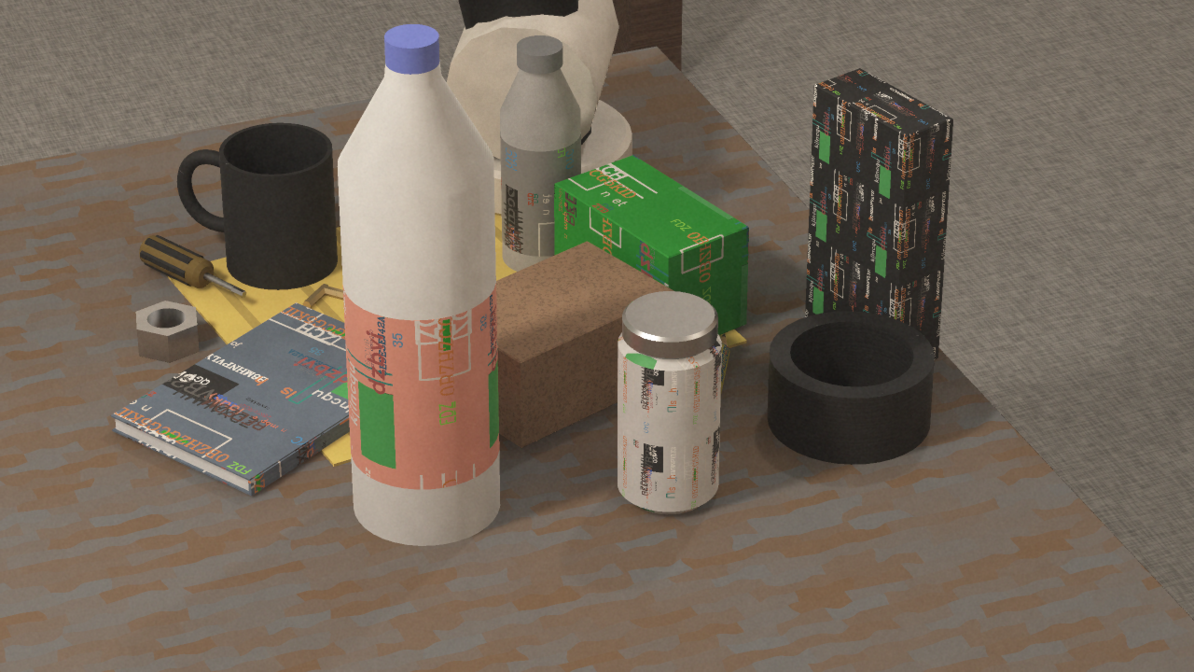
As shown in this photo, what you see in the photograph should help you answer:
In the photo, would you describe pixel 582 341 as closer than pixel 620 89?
Yes

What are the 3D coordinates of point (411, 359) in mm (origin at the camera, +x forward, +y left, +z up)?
(1865, 105, -13)

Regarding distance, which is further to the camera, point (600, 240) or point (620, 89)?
point (620, 89)

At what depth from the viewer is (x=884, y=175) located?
2.029 meters

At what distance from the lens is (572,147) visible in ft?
7.073

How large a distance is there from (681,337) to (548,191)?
296 mm

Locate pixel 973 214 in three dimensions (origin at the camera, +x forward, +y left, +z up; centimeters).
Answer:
(349.0, -40.0, 12.9)

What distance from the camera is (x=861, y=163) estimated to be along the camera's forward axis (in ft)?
6.706

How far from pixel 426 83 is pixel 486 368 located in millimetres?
182

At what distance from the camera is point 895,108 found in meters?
2.029

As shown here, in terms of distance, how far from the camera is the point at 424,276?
1837 mm

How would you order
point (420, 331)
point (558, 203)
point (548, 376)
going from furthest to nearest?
point (558, 203)
point (548, 376)
point (420, 331)

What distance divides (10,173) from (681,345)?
640mm

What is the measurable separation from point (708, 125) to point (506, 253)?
0.813ft

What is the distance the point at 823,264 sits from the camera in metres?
2.111

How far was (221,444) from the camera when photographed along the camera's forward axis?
78.73 inches

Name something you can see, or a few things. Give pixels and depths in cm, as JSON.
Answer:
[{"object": "jar", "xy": [669, 402], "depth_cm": 191.2}, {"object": "box", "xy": [658, 232], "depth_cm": 209.5}]

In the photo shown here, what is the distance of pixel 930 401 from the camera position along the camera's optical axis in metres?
2.025
